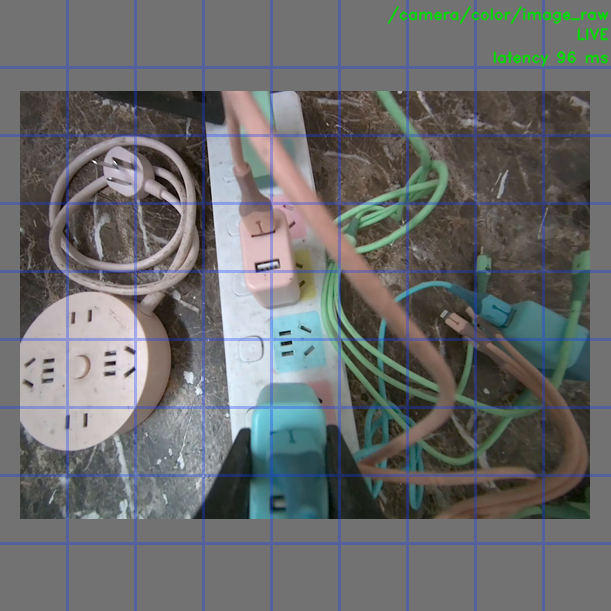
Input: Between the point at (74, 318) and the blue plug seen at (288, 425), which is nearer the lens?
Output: The blue plug seen at (288, 425).
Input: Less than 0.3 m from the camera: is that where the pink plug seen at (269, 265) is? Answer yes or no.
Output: Yes.
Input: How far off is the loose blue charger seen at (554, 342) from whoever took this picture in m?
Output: ~0.149 m.
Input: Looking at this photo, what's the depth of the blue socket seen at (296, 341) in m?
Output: ~0.158 m.
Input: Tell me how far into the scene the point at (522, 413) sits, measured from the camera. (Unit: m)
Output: ~0.164 m.
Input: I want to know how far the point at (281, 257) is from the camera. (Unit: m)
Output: ~0.118 m.
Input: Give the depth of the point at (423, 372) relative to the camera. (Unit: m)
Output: ~0.185 m.
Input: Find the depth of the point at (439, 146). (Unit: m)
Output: ~0.215 m.
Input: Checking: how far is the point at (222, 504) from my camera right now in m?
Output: ~0.056 m.
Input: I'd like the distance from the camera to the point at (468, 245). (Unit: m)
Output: ~0.201 m.
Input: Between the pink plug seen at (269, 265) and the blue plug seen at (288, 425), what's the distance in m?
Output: ~0.070 m.
